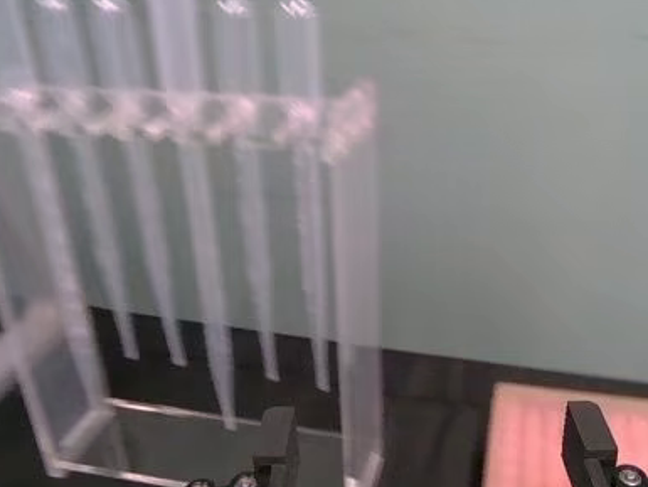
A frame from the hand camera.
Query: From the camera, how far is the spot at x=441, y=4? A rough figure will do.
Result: Approximately 57 cm.
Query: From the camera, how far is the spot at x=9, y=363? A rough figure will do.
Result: Approximately 40 cm.
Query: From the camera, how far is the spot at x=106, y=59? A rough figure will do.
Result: Approximately 24 cm.
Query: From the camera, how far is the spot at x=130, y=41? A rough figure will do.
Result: Approximately 24 cm.
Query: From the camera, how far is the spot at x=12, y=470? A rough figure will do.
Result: Approximately 34 cm.
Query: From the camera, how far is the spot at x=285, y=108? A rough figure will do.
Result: Approximately 24 cm.
